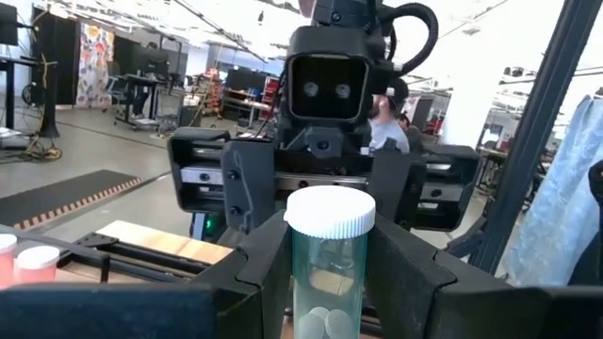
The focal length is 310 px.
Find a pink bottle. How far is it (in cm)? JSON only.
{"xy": [39, 258], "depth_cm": 26.1}
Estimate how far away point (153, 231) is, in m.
0.739
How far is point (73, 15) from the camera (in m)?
4.747
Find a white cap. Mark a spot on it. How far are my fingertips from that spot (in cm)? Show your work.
Where the fingertips would meet: pixel (331, 225), depth ≈ 11.0 cm
White cap: pixel (330, 213), depth ≈ 8.8 cm
Forward = object depth − fingertip depth = 8.8 − 11.0 = -2.2 cm
Right of the fingertips ≈ -0.2 cm
Down from the fingertips ≈ -0.7 cm
Straight-line distance = √(forward² + right² + down²) = √((-2.2)² + (-0.2)² + (-0.7)²) = 2.3 cm
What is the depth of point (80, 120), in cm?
514.8
